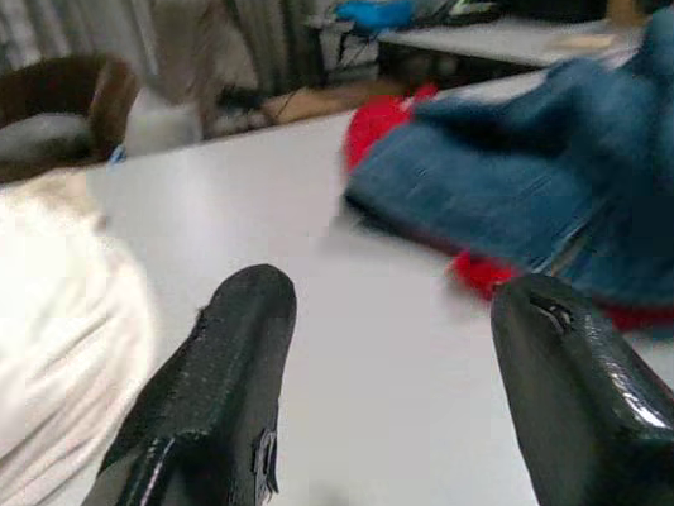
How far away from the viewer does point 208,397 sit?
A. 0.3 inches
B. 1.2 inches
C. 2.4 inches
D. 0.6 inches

C

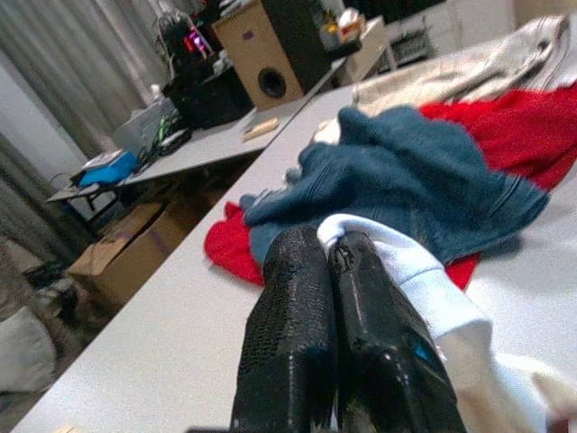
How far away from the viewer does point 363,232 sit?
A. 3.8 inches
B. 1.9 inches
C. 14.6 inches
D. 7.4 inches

A

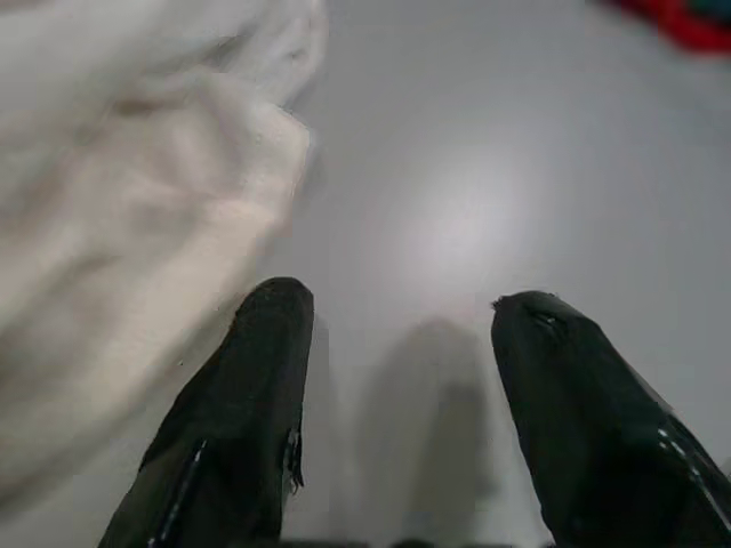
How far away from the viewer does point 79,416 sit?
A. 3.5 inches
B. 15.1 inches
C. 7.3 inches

A

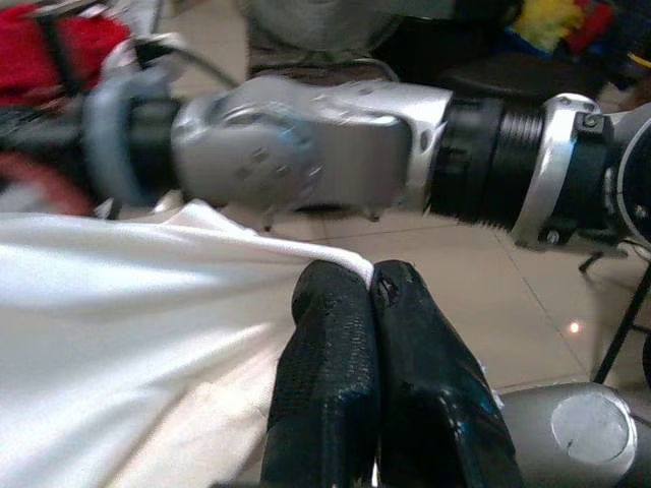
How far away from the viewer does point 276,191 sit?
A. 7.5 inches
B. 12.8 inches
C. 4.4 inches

A

